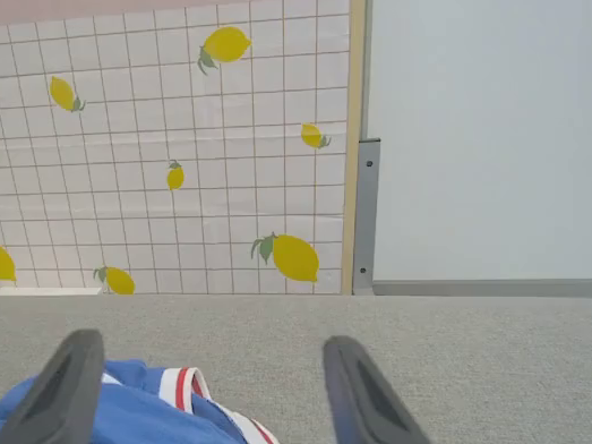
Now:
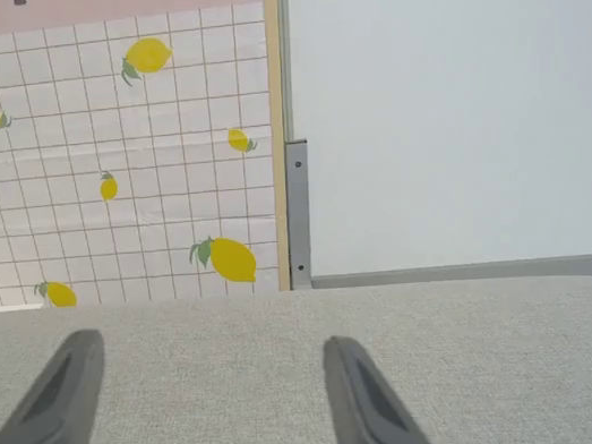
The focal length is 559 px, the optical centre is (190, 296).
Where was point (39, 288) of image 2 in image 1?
[98, 272]
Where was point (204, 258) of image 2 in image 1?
[265, 254]
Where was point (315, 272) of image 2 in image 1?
[377, 276]
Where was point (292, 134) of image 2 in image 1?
[366, 132]
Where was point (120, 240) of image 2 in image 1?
[183, 230]
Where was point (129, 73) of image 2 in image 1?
[206, 61]
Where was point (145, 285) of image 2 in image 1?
[204, 277]
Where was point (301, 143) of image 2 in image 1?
[375, 142]
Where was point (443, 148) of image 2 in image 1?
[524, 156]
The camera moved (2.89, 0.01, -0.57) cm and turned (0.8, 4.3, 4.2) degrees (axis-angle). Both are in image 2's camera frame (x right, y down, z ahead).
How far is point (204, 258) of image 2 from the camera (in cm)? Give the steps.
In image 1: (265, 254)
Lens distortion: small
With the camera's turn undone = (265, 254) rotated by (-0.8, -4.3, -4.2) degrees = (220, 258)
Parallax in x = 220 - 204 = 16 px
Pixels from centre = 220 - 190 = 30 px
Depth = (focal length * move right - pixels from centre * move ahead) / parallax = (559 * 2.89 - 30 * (-0.57)) / 16 = (1615.51 - (-17.1)) / 16 = 1632.61 / 16 = 102.0 cm
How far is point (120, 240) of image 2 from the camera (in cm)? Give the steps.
In image 1: (183, 230)
Lens distortion: small
With the camera's turn undone = (183, 230) rotated by (-0.8, -4.3, -4.2) degrees = (136, 240)
Parallax in x = 136 - 120 = 16 px
Pixels from centre = 136 - 190 = -54 px
Depth = (focal length * move right - pixels from centre * move ahead) / parallax = (559 * 2.89 - (-54) * (-0.57)) / 16 = (1615.51 - 30.78) / 16 = 1584.73 / 16 = 99.0 cm
